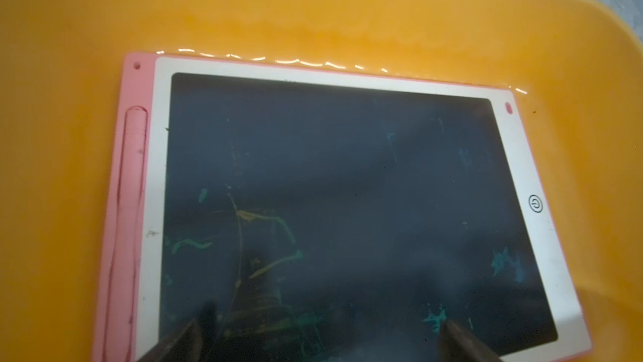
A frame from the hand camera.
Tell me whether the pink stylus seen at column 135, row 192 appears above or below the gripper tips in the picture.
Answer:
Above.
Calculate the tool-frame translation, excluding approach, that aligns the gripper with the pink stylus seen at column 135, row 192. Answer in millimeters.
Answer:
Left 89 millimeters, up 32 millimeters.
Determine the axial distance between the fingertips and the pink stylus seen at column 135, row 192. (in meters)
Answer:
Roughly 0.044 meters.
